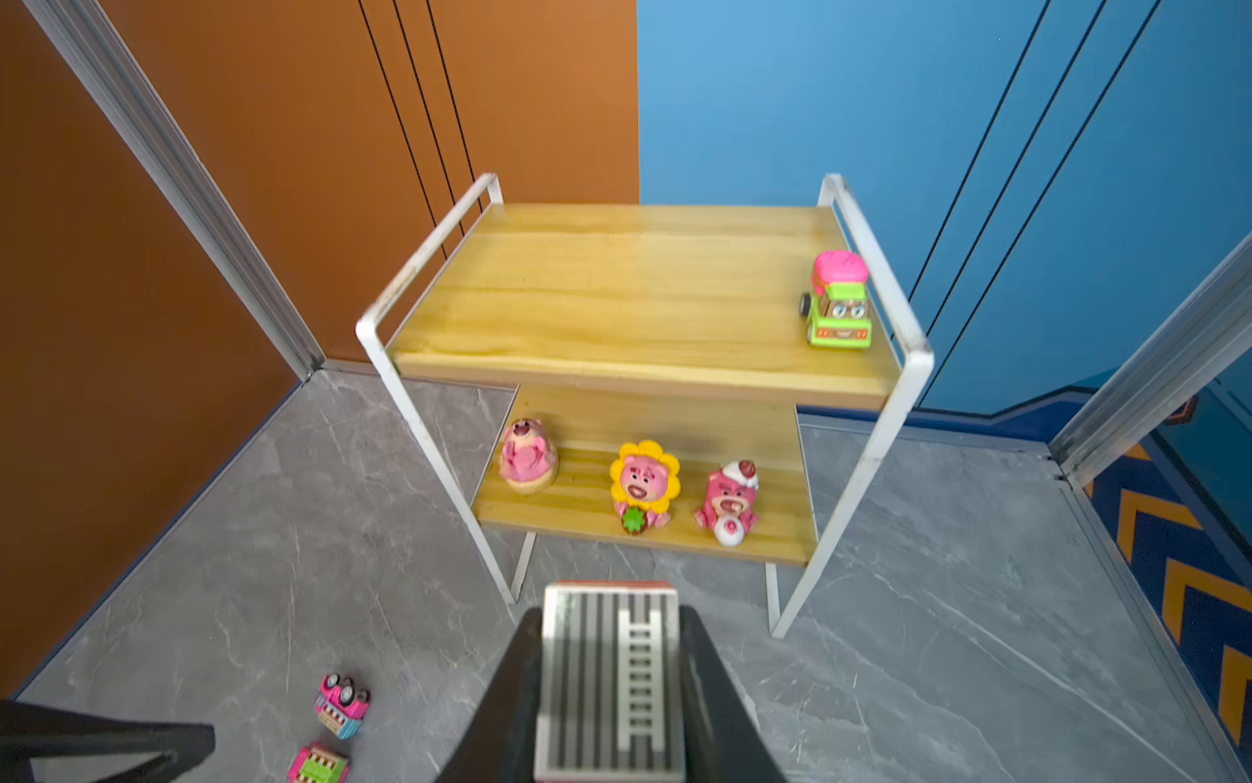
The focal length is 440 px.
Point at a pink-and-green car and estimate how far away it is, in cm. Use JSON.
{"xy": [836, 305], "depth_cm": 22.8}
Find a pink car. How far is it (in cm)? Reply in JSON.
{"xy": [341, 703], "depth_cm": 41.1}
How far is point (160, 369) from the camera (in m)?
0.596
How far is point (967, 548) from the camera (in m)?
0.498
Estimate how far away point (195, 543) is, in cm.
55.8
